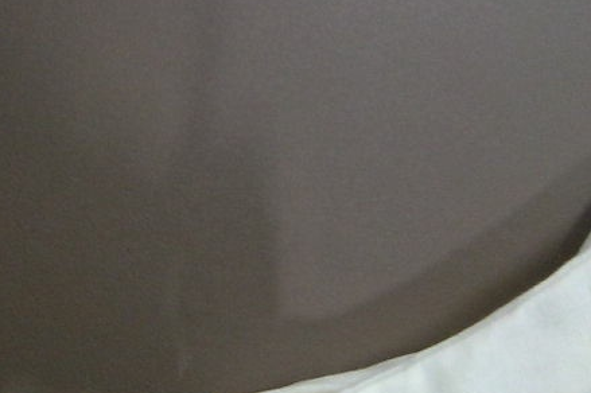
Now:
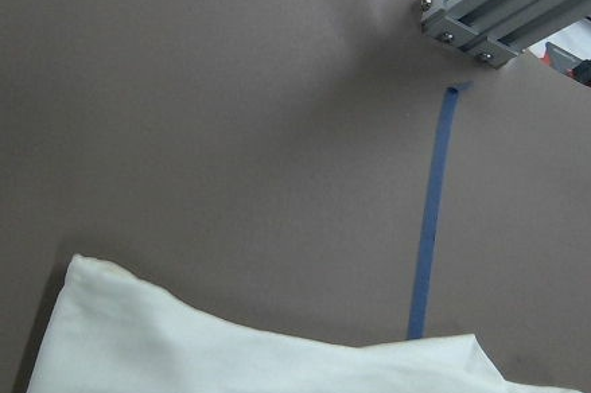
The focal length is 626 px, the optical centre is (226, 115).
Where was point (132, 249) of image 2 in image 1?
out of view
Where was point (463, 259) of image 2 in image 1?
out of view
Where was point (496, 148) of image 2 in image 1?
out of view
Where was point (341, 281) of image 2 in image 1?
out of view
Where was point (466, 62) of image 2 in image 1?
out of view
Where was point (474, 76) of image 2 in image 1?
out of view
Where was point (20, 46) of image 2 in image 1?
out of view
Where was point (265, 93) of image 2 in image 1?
out of view
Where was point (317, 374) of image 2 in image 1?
out of view
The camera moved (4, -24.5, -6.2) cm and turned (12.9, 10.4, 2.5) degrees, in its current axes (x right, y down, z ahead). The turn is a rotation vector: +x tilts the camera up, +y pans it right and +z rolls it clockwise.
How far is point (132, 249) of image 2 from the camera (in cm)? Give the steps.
In image 1: out of view, so can't triangulate
Estimated depth ≈ 31.6 cm
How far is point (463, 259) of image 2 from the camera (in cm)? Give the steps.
In image 1: out of view, so can't triangulate
Estimated depth ≈ 40.0 cm
